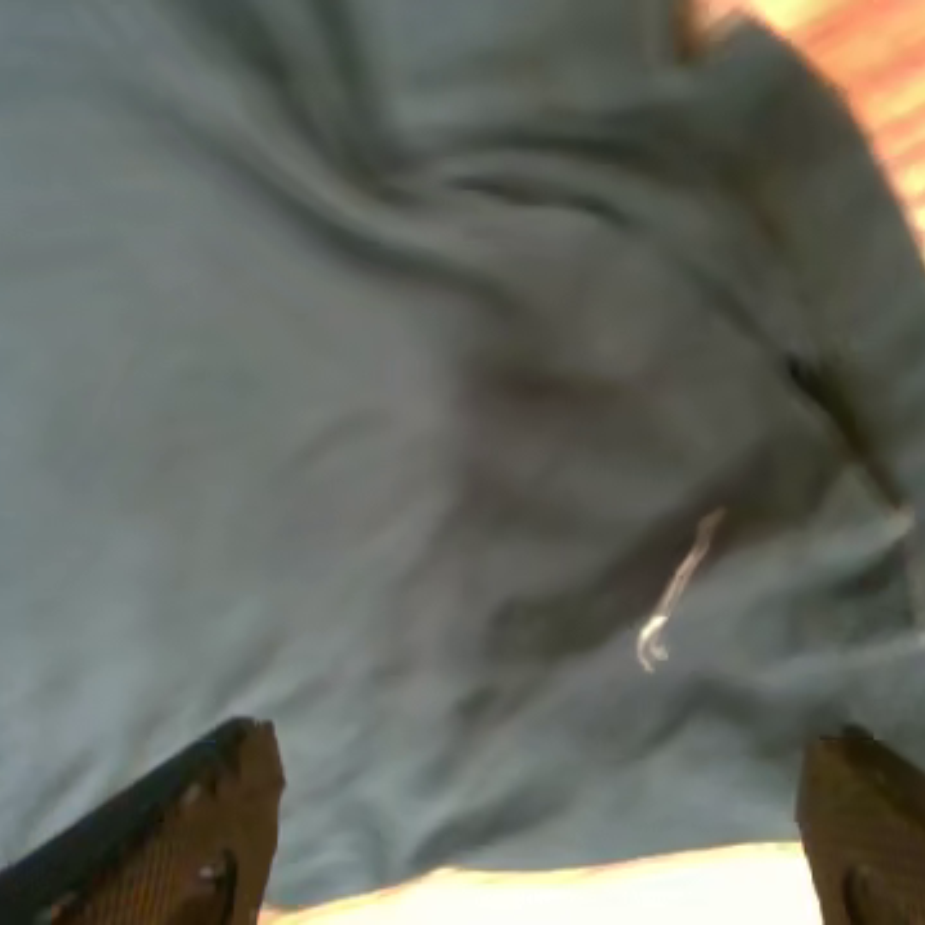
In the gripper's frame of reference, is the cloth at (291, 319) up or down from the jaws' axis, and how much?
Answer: For the arm to point straight at the cloth at (291, 319), its up/down shift in the end effector's frame is 33 millimetres up.
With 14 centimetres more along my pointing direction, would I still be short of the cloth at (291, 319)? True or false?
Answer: false
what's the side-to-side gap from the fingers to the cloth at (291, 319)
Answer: For the cloth at (291, 319): 44 millimetres to the left.
